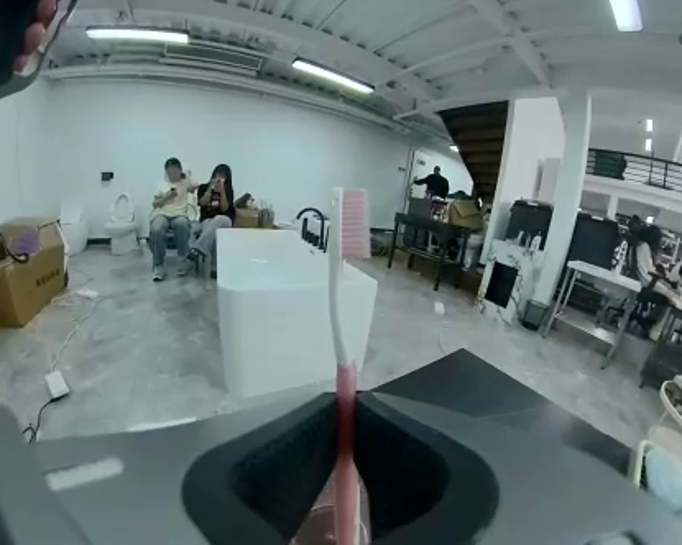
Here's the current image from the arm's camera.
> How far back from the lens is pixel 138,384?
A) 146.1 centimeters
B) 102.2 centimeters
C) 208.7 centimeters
B
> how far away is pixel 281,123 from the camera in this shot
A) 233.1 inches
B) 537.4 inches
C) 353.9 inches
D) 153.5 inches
D
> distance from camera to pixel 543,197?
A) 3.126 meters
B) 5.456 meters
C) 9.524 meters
A
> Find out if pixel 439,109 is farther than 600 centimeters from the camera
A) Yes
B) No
B
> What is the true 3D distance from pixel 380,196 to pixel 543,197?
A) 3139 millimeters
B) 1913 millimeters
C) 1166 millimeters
A
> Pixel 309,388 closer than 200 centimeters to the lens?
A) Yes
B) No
A
